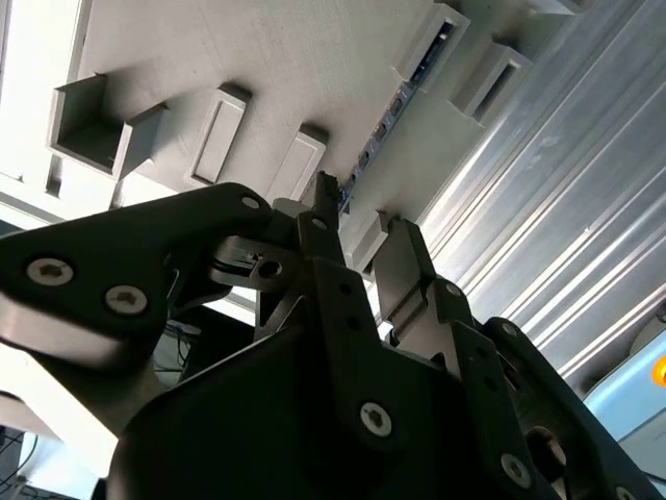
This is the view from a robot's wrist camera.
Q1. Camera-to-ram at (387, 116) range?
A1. In this image, the depth of the ram at (387, 116) is roughly 0.22 metres.

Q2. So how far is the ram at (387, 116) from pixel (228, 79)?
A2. The ram at (387, 116) and pixel (228, 79) are 0.09 metres apart.

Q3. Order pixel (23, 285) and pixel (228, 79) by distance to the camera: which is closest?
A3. Comparing how far pixel (23, 285) and pixel (228, 79) are from the camera, the nearer is pixel (23, 285).

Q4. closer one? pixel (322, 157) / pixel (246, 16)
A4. Of pixel (322, 157) and pixel (246, 16), the shallower in depth is pixel (246, 16).

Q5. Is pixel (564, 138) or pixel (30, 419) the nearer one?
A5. Of the two, pixel (564, 138) and pixel (30, 419), the one nearest the camera is pixel (30, 419).

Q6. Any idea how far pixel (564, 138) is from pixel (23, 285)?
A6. The estimated distance from pixel (23, 285) to pixel (564, 138) is 0.26 metres.

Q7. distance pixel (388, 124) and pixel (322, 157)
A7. The segment joining pixel (388, 124) and pixel (322, 157) has a length of 0.04 metres.

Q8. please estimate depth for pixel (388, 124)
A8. The z-distance from the camera to pixel (388, 124) is 0.22 metres.

